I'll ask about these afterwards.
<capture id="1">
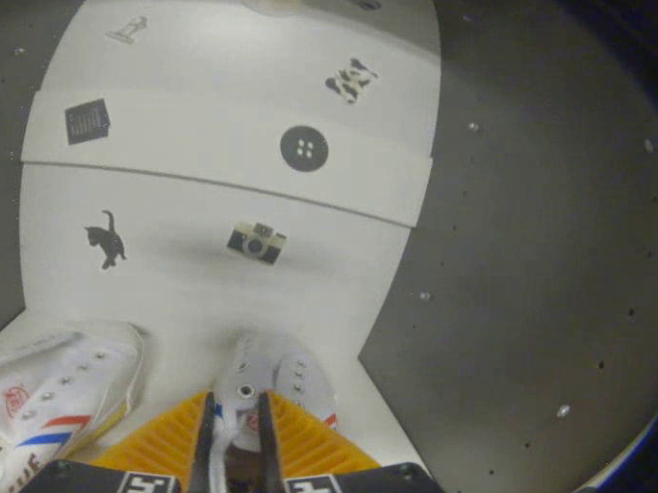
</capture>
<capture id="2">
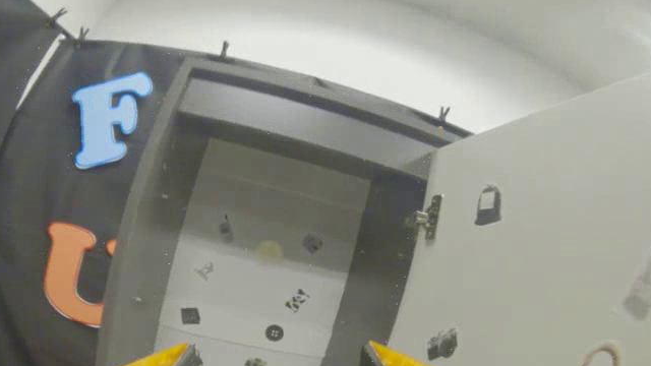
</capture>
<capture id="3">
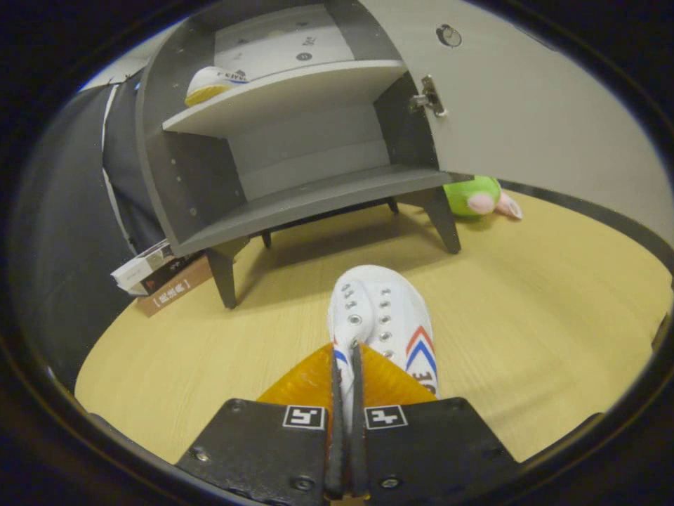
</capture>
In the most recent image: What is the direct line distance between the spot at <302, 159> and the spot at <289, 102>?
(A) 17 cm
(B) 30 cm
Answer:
A
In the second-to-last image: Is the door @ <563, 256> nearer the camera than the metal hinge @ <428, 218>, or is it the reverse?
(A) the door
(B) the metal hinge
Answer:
A
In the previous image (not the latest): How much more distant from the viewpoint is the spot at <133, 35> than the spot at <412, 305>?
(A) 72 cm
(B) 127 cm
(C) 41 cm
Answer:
A
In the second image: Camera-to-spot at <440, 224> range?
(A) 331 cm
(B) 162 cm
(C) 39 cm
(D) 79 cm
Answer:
C
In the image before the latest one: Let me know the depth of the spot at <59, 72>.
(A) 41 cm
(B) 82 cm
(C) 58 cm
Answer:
B
